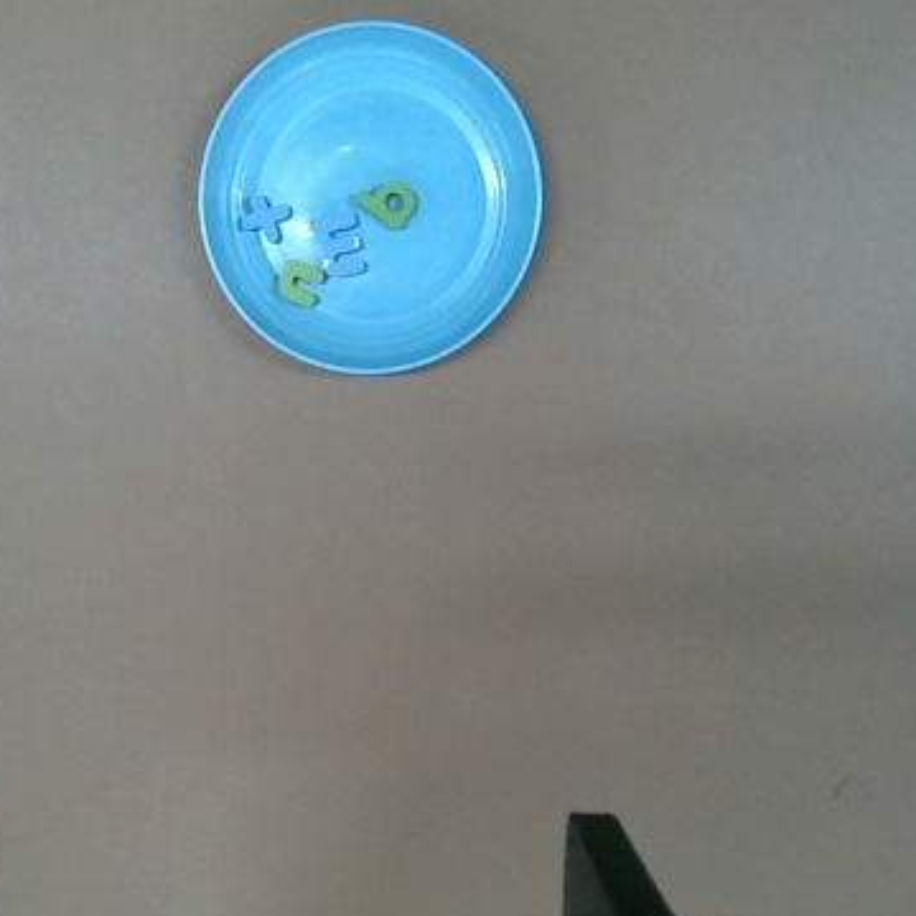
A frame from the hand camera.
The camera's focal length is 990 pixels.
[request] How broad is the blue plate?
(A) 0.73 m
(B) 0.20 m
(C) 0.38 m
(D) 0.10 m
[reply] (B) 0.20 m
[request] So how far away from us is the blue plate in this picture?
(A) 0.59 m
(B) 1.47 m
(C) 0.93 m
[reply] (A) 0.59 m
